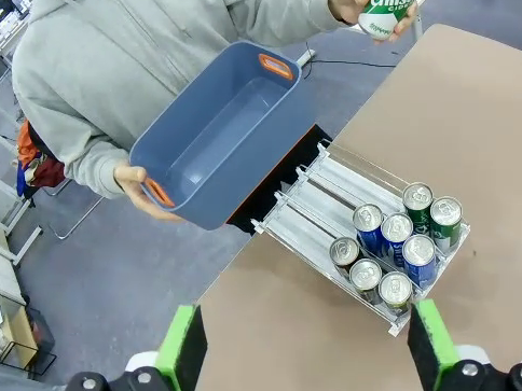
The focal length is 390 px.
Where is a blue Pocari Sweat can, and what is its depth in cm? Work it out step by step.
Location: (417, 250)
Edges: (404, 261), (435, 261)
Size in the image = 435 − 404 = 31 px
True size ≈ 4.7 cm
Distance from the camera = focal length × true size ÷ size in the image = 390 × 4.7 ÷ 31 = 59.1 cm
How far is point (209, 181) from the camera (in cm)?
57.2
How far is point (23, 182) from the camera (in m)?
1.981
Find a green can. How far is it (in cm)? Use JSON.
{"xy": [447, 208], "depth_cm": 59.6}
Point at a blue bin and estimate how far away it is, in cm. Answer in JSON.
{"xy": [211, 148], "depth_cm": 74.3}
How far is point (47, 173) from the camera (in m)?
2.001
